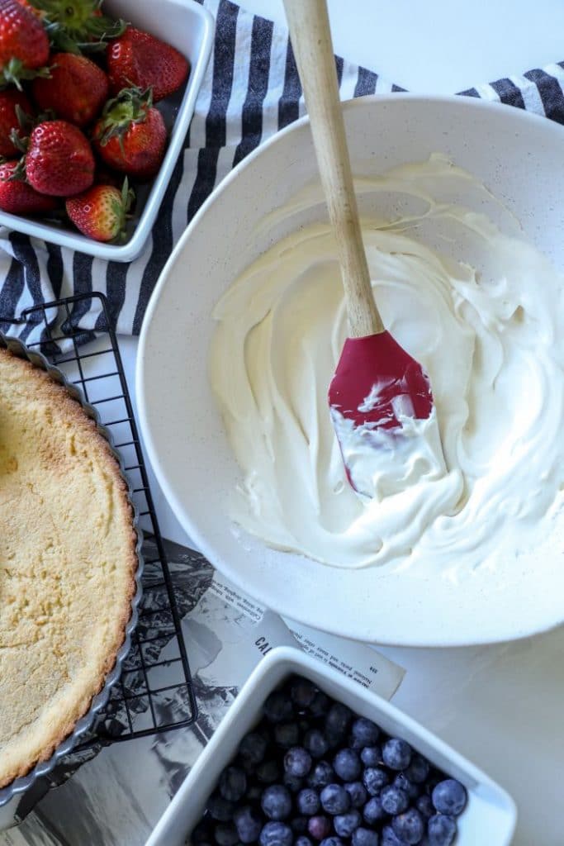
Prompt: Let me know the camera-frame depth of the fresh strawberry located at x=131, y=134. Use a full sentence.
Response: Along the camera's viewing axis, the fresh strawberry located at x=131, y=134 is 606 mm out.

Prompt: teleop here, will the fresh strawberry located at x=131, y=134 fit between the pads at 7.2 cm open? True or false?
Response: true

